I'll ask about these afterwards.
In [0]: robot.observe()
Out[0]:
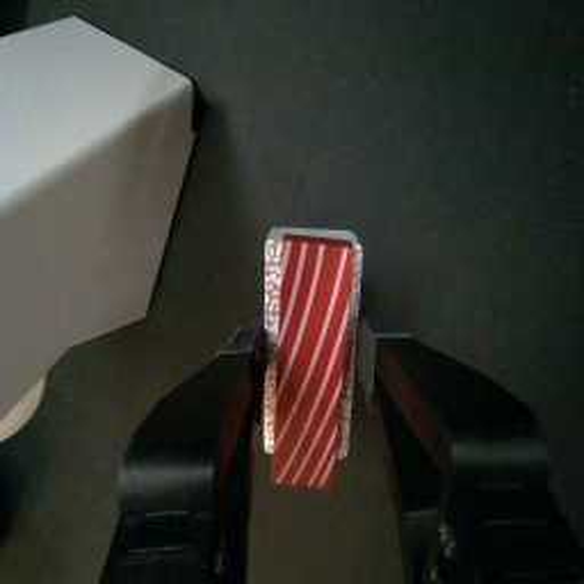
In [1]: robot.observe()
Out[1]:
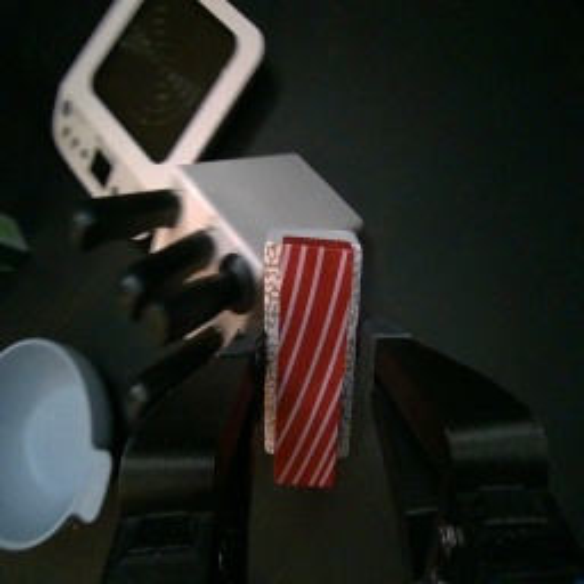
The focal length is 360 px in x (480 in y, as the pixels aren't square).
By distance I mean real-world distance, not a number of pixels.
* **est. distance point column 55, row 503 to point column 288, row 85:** 13.5in
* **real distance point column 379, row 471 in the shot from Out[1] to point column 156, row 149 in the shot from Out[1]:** 10.7in
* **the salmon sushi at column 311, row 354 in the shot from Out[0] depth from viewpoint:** 5.2in
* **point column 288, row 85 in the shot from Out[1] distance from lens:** 13.1in
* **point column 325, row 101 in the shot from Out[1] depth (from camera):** 12.7in
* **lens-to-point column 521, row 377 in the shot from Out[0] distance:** 7.5in
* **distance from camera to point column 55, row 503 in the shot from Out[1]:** 11.8in
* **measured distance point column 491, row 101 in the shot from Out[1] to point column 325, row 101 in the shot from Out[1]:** 5.5in
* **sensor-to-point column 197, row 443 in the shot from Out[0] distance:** 2.9in
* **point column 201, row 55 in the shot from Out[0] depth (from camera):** 8.0in
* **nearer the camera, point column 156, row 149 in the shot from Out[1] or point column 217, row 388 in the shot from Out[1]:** point column 217, row 388 in the shot from Out[1]
